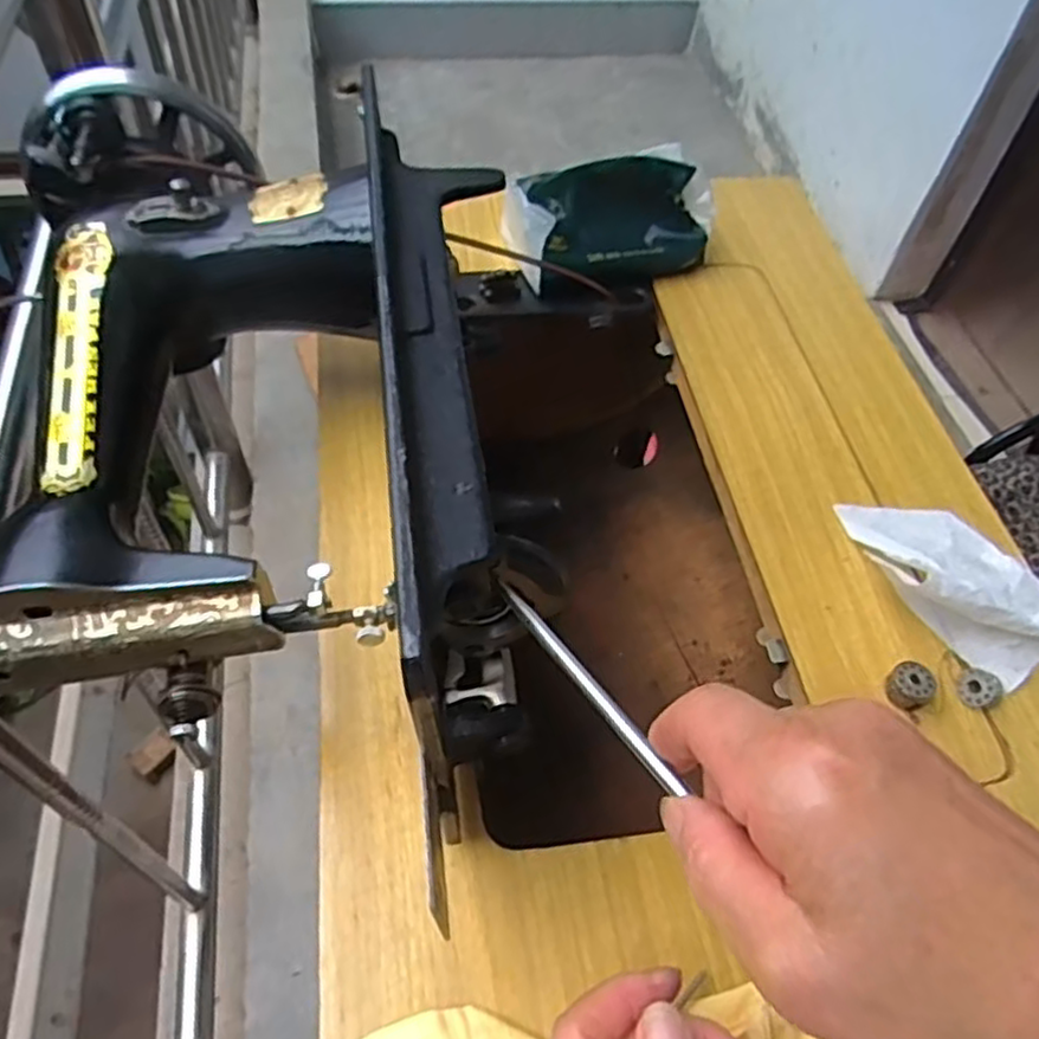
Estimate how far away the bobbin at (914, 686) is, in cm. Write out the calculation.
Edge pixels: (884, 687), (937, 687)
Physical span ≈ 2.9 cm
Span in pixels = 937 - 884 = 53 px
Focal length ≈ 800 px
Depth = focal length · physical span / span in pixels = 800 · 2.9 / 53 = 43.8 cm
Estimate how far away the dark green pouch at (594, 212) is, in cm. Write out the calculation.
Edge pixels: (506, 244), (711, 199)
Physical span ≈ 16.1 cm
Span in pixels = √((711 - 506)² + (244 - 199)²) = 210 px
Depth = focal length · physical span / span in pixels = 800 · 16.1 / 210 = 61.3 cm
